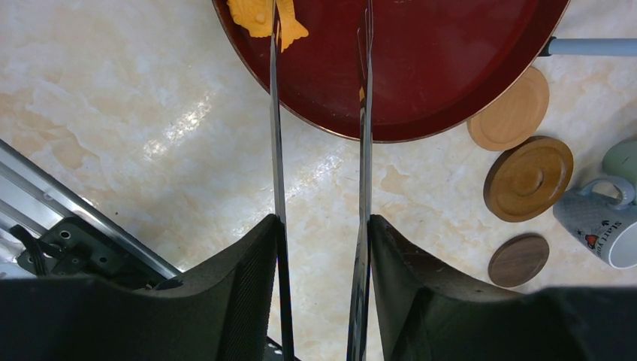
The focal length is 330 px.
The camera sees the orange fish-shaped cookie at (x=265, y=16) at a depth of 241mm.
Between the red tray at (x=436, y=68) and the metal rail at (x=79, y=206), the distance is 354mm.
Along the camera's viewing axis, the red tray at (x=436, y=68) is 302mm out.
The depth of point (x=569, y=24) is 312mm.
